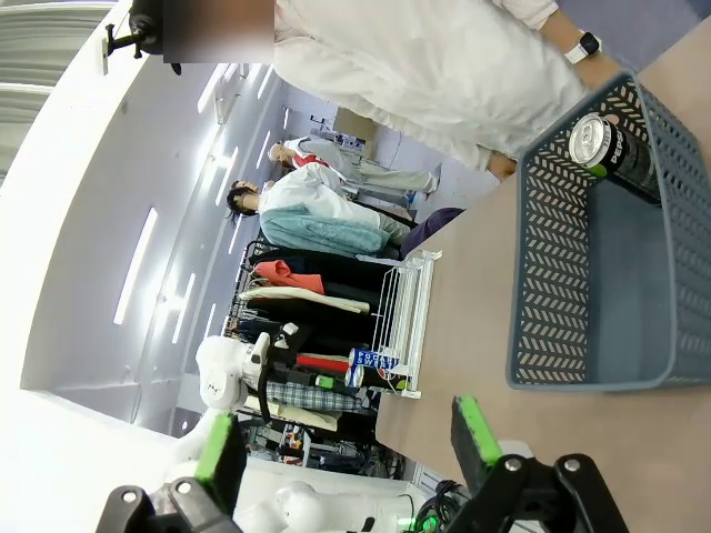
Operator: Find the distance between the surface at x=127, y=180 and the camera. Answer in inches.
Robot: The surface at x=127, y=180 lies at roughly 100 in from the camera.
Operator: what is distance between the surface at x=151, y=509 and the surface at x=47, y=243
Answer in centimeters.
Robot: The segment joining the surface at x=151, y=509 and the surface at x=47, y=243 has a length of 245 cm.
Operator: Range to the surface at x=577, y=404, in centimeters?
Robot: Measured from the camera, the surface at x=577, y=404 is 44 cm away.
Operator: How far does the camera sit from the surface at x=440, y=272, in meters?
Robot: Along the camera's viewing axis, the surface at x=440, y=272 is 1.03 m out.
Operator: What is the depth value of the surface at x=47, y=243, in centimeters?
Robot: In camera coordinates, the surface at x=47, y=243 has a depth of 182 cm.
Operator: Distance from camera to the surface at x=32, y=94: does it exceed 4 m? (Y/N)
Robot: N
